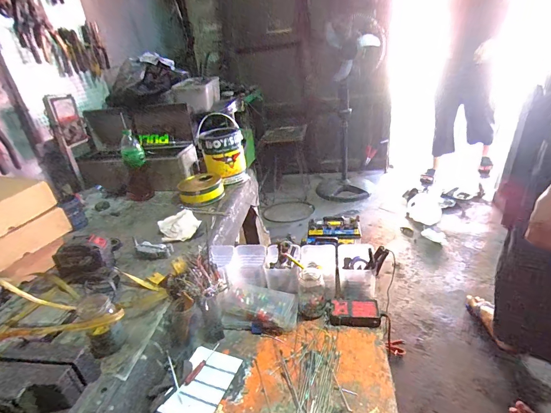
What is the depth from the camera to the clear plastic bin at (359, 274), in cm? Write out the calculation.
Opposite edges: (356, 243), (356, 299)
Real size across the view ≈ 13.9 cm
Apparent size = 299 - 243 = 56 px
Focal length ≈ 320 px
Depth = focal length · real size / apparent size = 320 · 13.9 / 56 = 79.4 cm
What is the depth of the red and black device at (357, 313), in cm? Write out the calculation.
Opposite edges: (328, 313), (381, 314)
Real size across the view ≈ 12.0 cm
Apparent size = √((381 - 328)² + (314 - 313)²) = 53 px
Depth = focal length · real size / apparent size = 320 · 12.0 / 53 = 72.5 cm
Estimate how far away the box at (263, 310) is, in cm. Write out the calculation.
Opposite edges: (219, 299), (297, 316)
Real size across the view ≈ 18.4 cm
Apparent size = √((297 - 219)² + (316 - 299)²) = 80 px
Depth = focal length · real size / apparent size = 320 · 18.4 / 80 = 73.6 cm
